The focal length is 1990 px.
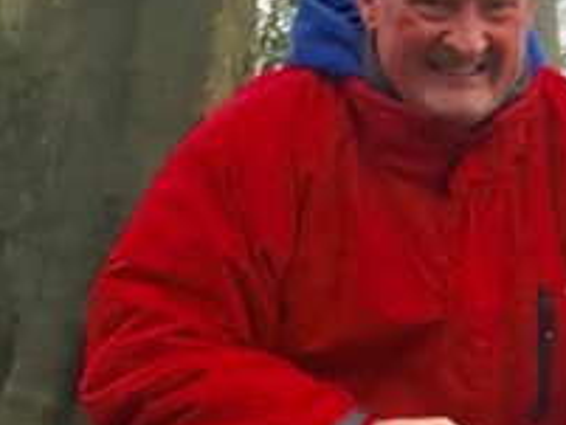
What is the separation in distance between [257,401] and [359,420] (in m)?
0.14

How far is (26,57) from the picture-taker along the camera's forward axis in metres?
5.84

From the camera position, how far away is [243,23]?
18.8ft

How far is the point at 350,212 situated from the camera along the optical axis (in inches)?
110

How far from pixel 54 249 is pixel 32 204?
0.62ft

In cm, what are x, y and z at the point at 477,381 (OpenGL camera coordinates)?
(27, -24, -277)

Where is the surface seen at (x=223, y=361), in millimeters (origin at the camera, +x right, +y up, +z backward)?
(-77, -195, -2610)

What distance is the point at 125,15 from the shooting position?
225 inches

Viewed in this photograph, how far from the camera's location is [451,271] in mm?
2779

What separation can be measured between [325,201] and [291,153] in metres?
0.09

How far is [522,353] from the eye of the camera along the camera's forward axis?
279 centimetres

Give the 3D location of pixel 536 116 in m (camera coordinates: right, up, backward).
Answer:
(0.37, 0.14, -2.93)

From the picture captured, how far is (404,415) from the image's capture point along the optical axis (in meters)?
2.76

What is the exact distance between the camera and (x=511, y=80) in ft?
9.36

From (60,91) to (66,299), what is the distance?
2.03 ft

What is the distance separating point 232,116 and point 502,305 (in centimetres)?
47

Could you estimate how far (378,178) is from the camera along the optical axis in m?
2.84

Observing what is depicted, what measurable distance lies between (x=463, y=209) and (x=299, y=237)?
0.77 feet

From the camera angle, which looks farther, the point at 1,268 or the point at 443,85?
the point at 1,268

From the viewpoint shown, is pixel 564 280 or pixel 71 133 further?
pixel 71 133
